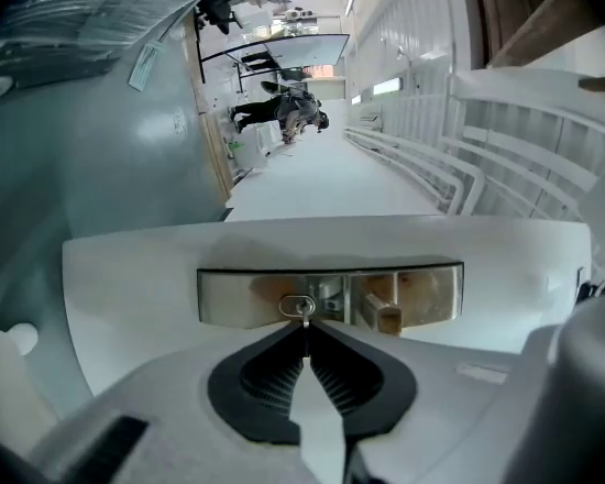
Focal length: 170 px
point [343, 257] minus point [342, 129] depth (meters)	-4.445
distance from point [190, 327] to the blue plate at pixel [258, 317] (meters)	blue plate not found
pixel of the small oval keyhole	[298, 306]
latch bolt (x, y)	[387, 318]
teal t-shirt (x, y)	teal t-shirt not found
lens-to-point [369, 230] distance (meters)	0.161
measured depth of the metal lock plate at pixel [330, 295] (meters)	0.152
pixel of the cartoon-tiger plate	no cartoon-tiger plate visible
